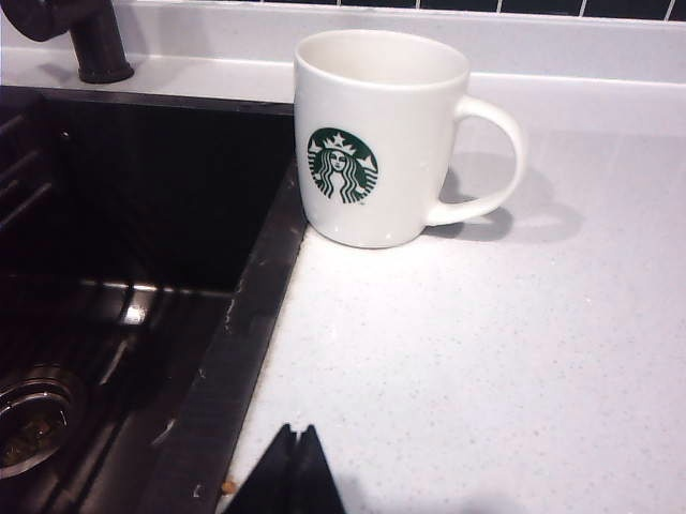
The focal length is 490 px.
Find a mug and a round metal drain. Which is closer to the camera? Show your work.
Mug: at (382, 99), depth ≈ 21.1 cm
Round metal drain: at (41, 404), depth ≈ 44.0 cm
Compare the depths: 21.1 < 44.0
Closer to the camera: mug
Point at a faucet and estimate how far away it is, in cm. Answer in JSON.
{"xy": [41, 20], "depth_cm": 37.9}
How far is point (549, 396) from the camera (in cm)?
19.8
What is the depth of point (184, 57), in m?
0.520
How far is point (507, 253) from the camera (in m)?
0.269
